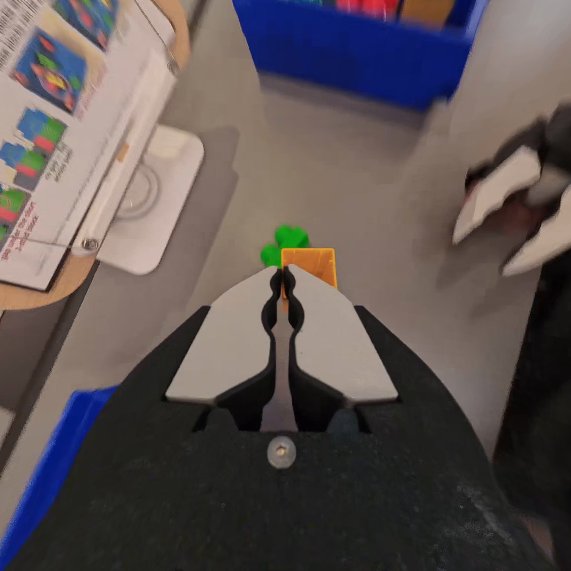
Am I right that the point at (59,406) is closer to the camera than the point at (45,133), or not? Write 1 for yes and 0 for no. 0
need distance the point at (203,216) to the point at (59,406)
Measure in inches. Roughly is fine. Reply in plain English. The real-world distance between the point at (203,216) and the point at (59,406) is approximately 13 inches.
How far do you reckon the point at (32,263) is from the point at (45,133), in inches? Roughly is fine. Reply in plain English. The distance from the point at (32,263) to the point at (45,133) is 4 inches.
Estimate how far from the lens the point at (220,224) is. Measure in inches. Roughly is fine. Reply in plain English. The distance between the lens and the point at (220,224) is 14 inches.
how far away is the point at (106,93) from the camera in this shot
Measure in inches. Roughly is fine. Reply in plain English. Measured from the camera, the point at (106,93) is 8 inches away.
